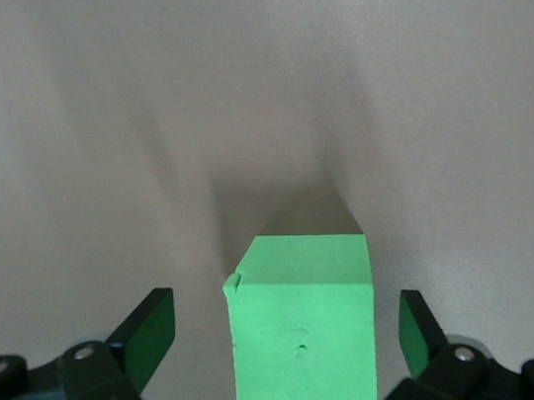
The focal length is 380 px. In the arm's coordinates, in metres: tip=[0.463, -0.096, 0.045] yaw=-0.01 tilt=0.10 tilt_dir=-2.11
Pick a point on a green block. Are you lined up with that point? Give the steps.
Green block: pixel (302, 322)
Going straight down, the gripper lands at: (286, 311)
Gap right in the image: about 0.007 m
Gap up in the image: about -0.002 m
Image right, in the arm's axes = (cos(yaw), sin(yaw)) = (cos(-0.01), sin(-0.01)) = (1.000, -0.010)
Image up, in the arm's axes = (-sin(yaw), cos(yaw)) = (0.010, 1.000)
Move = gap right * image right + gap up * image up = 0.007 * (1.000, -0.010) + (-0.002) * (0.010, 1.000) = (0.007, -0.002) m
Goal = tip + move = (0.463, -0.096) + (0.007, -0.002) = (0.470, -0.098) m
Length of the move = sqrt(0.007^2 + (-0.002)^2) = 0.007 m
Lined up (within 0.02 m)? 0.007 < 0.02, so yes
